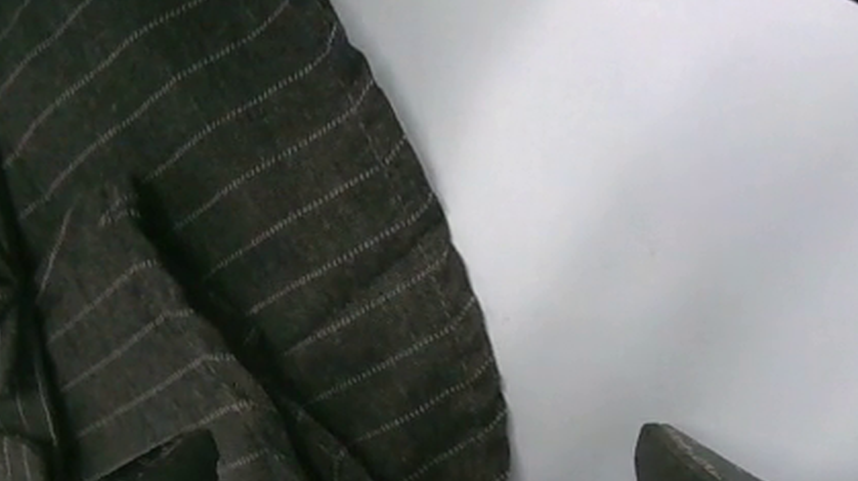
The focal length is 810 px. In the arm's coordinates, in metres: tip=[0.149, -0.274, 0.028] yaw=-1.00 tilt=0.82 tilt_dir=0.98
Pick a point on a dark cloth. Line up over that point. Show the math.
Dark cloth: pixel (56, 74)
Where the gripper would land: (453, 426)
Offset right in the picture ≈ -0.089 m
Offset up in the picture ≈ 0.074 m
Picture right, in the arm's axes = (cos(yaw), sin(yaw)) = (cos(-1.00), sin(-1.00)) = (0.540, -0.841)
Picture up, in the arm's axes = (-sin(yaw), cos(yaw)) = (0.841, 0.540)
Move = offset right × picture right + offset up × picture up = -0.089 × (0.540, -0.841) + 0.074 × (0.841, 0.540) = (0.014, 0.115) m
New position = tip + move = (0.149, -0.274) + (0.014, 0.115) = (0.163, -0.159) m
Distance to move = √(0.014² + 0.115²) = 0.116 m
Lined up before the move (within 0.02 m)? 0.116 ≥ 0.02, so no
